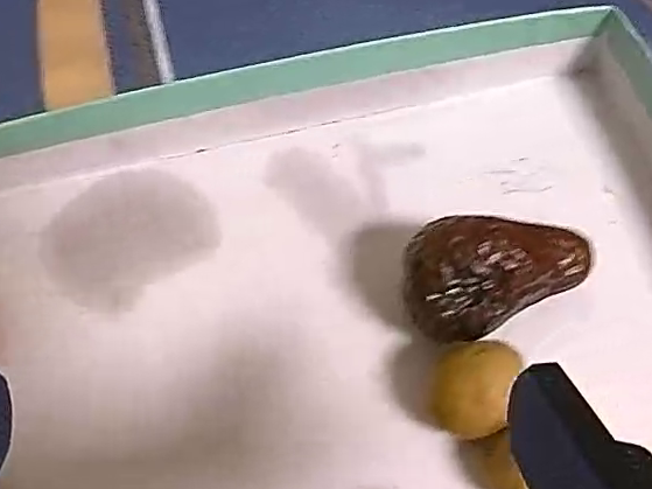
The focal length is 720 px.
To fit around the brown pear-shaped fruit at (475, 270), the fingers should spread 2.8 cm.
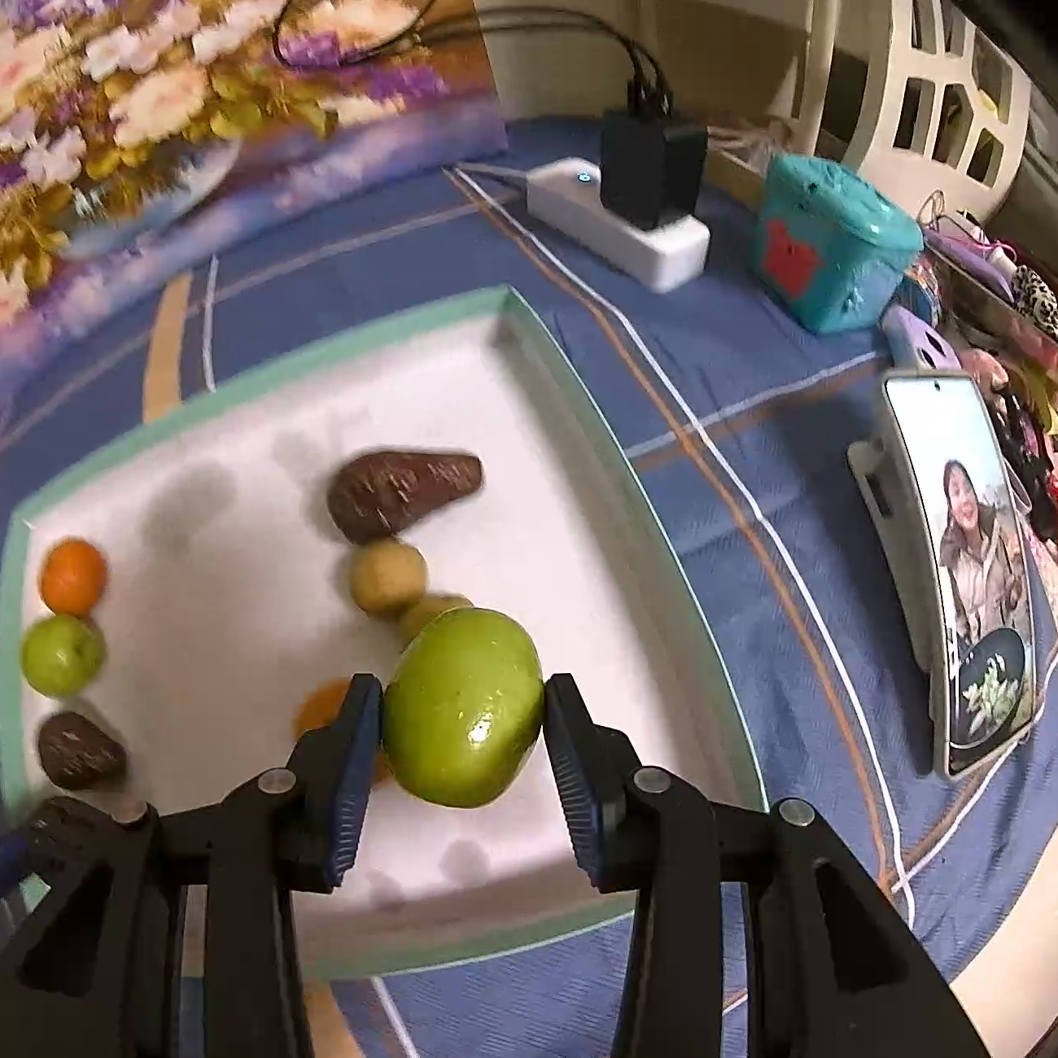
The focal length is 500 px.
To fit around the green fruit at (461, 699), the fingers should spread 3.4 cm.
